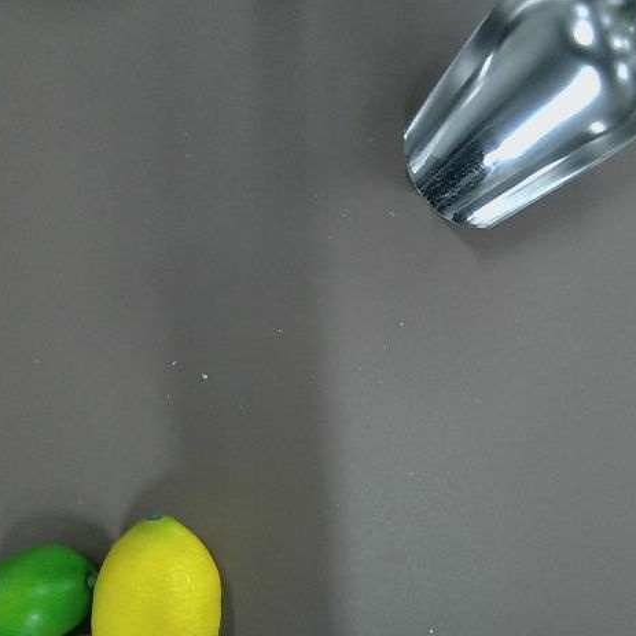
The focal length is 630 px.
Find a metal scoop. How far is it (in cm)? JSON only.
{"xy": [565, 73], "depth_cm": 32.6}
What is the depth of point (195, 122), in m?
0.36
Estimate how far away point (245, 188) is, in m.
0.36
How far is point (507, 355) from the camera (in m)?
0.36
